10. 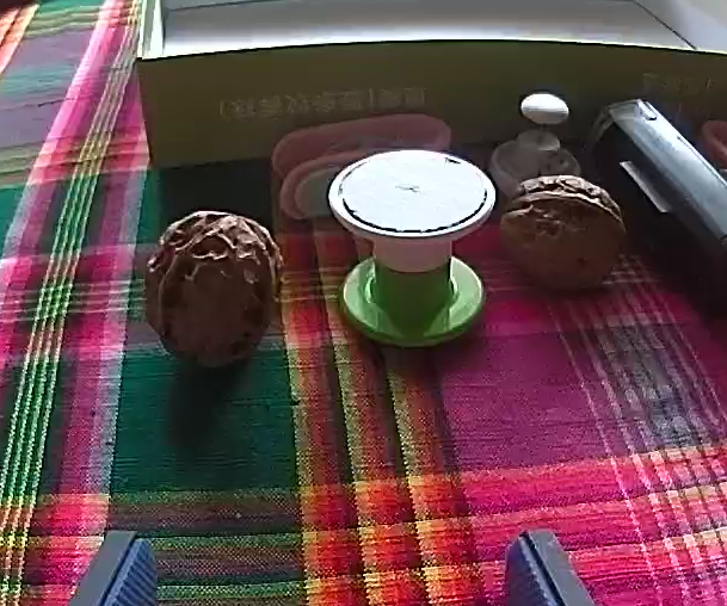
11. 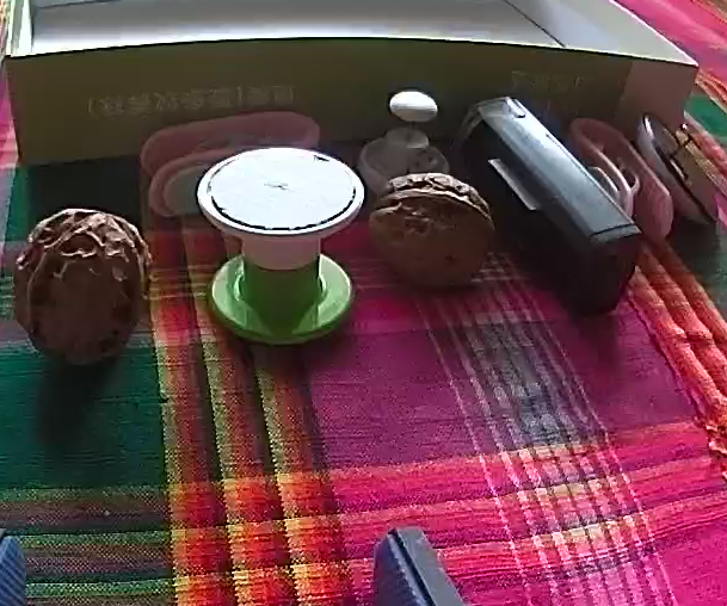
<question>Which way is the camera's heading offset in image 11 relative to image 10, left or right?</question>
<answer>right</answer>
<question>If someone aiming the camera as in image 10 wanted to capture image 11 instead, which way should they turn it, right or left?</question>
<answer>right</answer>
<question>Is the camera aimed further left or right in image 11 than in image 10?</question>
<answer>right</answer>
